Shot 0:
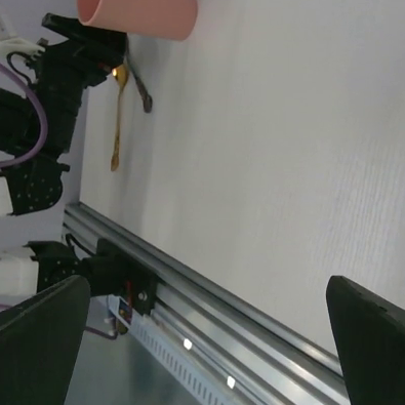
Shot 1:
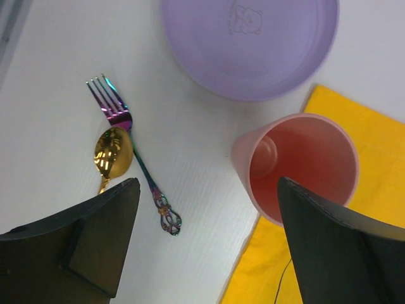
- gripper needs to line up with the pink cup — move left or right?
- right
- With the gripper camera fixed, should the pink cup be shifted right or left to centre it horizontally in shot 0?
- right
